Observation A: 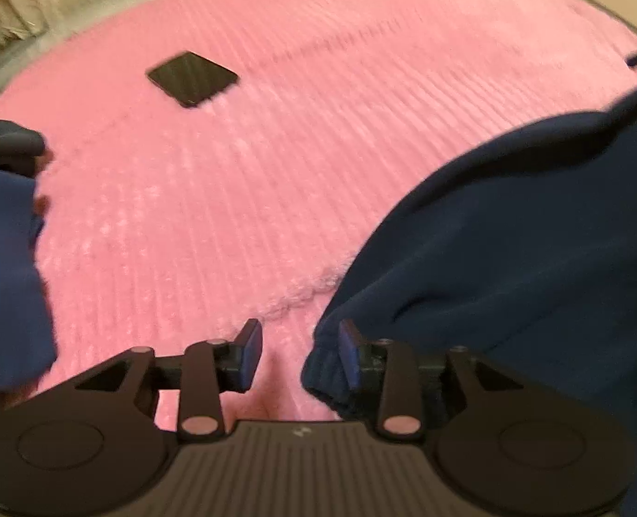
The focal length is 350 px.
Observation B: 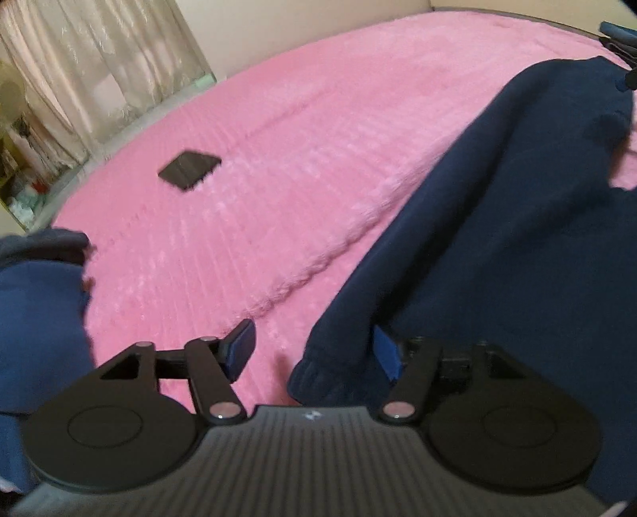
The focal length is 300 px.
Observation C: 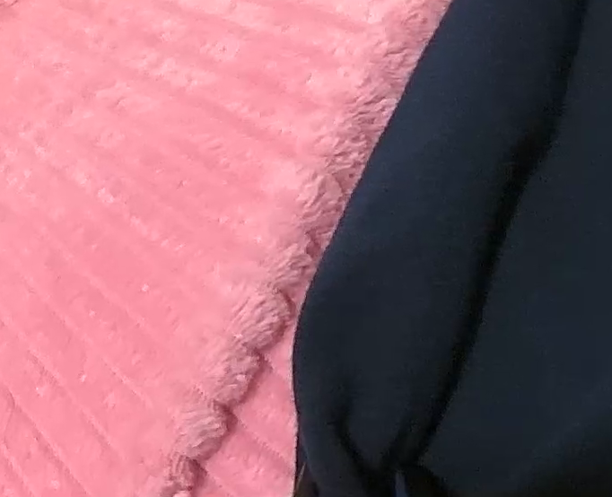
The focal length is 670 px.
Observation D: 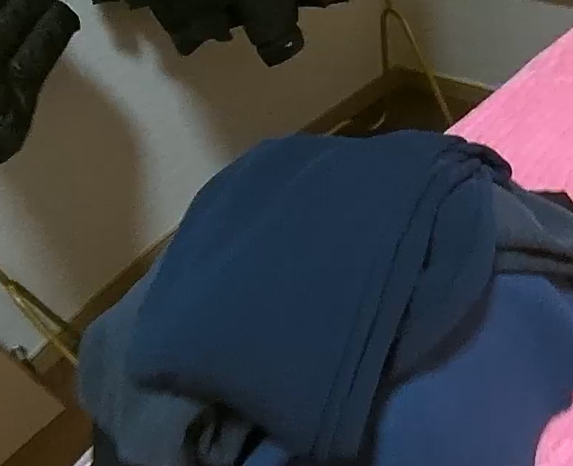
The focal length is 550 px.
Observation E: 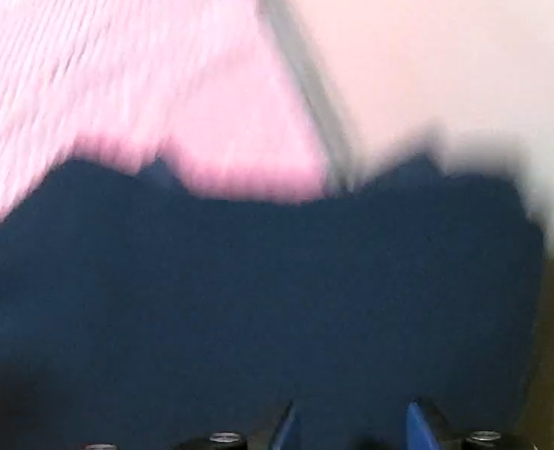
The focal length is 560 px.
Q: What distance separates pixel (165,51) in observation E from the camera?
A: 29.1 inches
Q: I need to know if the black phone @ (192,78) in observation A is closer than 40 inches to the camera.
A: yes
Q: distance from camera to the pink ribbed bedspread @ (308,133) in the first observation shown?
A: 11.6 inches
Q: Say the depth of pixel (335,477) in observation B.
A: 1.6 inches
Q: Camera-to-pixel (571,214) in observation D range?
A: 18.4 inches
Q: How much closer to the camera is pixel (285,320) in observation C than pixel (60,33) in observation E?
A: 26.0 inches
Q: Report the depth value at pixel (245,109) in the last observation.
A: 24.4 inches
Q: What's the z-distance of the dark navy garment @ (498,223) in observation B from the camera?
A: 6.6 inches
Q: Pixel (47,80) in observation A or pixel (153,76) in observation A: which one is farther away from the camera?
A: pixel (47,80) in observation A
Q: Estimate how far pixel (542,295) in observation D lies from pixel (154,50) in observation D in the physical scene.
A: 48.5 inches
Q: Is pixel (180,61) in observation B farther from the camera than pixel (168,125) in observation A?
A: yes
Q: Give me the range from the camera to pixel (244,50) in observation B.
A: 35.2 inches
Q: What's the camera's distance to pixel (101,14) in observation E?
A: 34.2 inches
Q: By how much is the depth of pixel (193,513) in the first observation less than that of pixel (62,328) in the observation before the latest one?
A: 49.9 inches
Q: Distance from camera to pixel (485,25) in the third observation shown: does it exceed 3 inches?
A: yes
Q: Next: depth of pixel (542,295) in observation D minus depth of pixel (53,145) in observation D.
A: -35.5 inches
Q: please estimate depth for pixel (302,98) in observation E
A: 24.8 inches
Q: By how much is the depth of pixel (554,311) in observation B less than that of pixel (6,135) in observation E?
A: 21.2 inches
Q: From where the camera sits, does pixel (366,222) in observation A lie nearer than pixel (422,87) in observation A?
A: yes
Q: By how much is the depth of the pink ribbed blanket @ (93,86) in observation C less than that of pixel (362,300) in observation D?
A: 2.9 inches
